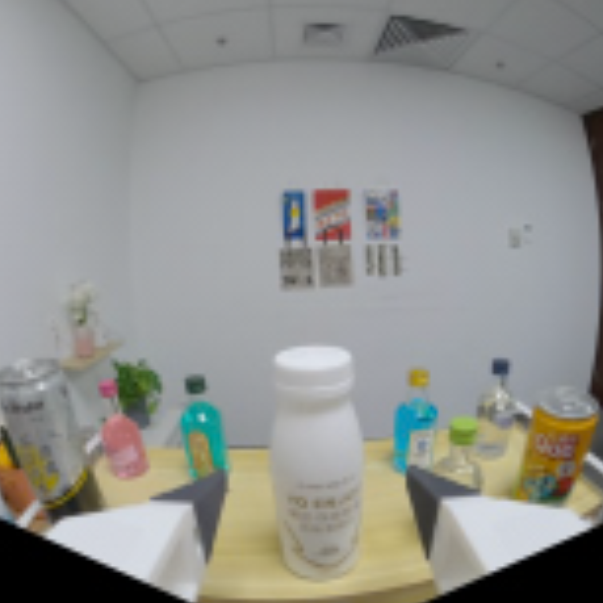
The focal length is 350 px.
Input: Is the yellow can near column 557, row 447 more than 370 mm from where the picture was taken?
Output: No.
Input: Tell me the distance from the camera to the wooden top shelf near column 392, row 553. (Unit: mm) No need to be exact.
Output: 183 mm.
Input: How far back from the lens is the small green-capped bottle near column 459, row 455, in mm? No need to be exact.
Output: 181 mm.
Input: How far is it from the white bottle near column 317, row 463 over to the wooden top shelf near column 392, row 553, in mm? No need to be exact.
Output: 113 mm.
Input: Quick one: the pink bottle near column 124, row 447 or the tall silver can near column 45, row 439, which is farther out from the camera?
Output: The pink bottle.
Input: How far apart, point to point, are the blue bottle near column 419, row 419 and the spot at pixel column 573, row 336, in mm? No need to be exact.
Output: 2776 mm.
